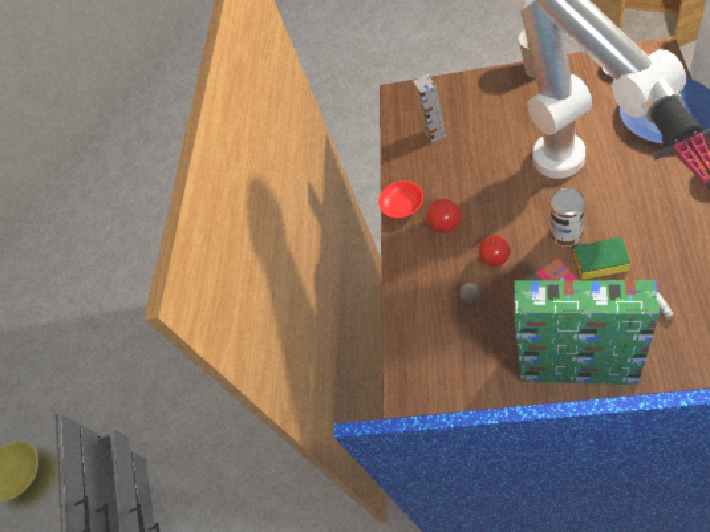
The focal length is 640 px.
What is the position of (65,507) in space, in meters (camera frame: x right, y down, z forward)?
(-0.757, 0.637, 1.790)

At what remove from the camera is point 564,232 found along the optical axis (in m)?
1.270

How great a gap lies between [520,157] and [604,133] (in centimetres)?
20.2

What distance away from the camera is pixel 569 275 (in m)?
1.073

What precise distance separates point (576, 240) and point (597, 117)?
36.7 cm

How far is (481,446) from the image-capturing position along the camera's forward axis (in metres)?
0.976

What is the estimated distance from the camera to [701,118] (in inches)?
54.55

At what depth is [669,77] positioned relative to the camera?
1110 millimetres

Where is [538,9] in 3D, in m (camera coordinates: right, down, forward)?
(0.335, -0.466, 1.128)

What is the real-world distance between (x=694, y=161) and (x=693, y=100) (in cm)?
48.5

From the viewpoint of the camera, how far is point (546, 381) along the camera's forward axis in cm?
117.4

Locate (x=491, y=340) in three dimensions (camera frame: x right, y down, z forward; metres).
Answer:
(0.272, 0.147, 1.252)

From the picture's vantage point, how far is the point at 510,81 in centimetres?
160.3

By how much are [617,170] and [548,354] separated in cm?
54.3

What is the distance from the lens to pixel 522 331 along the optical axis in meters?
1.007

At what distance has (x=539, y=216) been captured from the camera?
53.96 inches
